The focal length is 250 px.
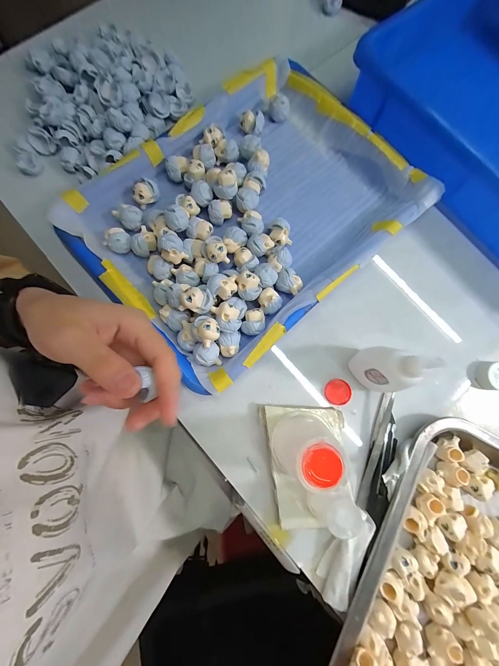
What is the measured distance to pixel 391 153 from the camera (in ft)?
0.892

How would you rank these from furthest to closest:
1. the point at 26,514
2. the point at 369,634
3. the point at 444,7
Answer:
the point at 444,7 → the point at 369,634 → the point at 26,514

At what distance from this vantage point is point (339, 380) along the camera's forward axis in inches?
9.93

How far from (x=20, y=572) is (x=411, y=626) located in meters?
0.292

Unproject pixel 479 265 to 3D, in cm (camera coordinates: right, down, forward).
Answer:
(26.1, -7.6, 28.1)

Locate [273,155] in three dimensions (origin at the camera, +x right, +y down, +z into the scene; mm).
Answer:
(29, -208, 289)

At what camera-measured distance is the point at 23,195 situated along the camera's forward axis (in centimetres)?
27.6

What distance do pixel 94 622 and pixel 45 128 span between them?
1.587 ft

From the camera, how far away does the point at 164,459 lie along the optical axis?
0.310 m

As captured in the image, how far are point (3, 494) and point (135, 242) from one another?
217mm

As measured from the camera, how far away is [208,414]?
0.245 metres

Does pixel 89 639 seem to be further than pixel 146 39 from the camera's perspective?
No

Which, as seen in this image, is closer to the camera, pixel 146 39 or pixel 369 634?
pixel 369 634

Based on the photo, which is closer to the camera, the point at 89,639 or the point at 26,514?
the point at 26,514

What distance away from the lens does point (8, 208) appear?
27.3 centimetres

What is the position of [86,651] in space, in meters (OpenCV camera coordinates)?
(-0.133, 0.259, 0.201)

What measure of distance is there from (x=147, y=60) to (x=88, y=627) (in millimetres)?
567

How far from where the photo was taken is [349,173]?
294mm

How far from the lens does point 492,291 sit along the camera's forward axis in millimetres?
278

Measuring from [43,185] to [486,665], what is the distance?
61.2 cm

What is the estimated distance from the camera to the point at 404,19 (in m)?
0.264

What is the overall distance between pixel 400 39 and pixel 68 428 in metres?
0.517

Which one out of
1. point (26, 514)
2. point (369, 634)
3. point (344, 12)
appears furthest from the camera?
point (344, 12)
